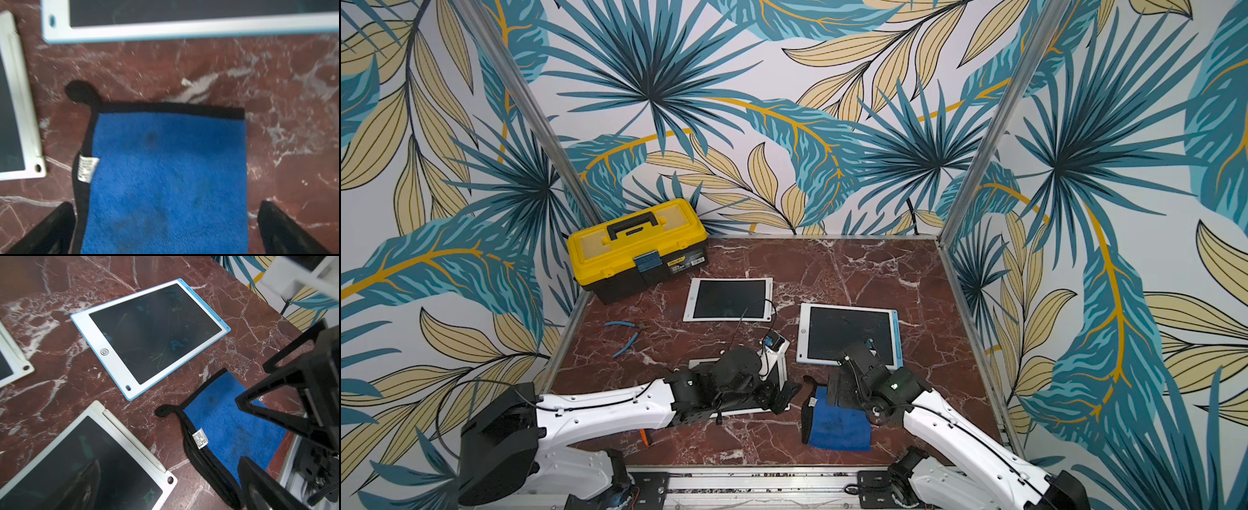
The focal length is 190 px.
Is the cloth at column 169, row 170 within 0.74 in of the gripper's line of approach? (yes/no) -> no
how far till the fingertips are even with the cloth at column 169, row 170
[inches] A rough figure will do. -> 2 in more.
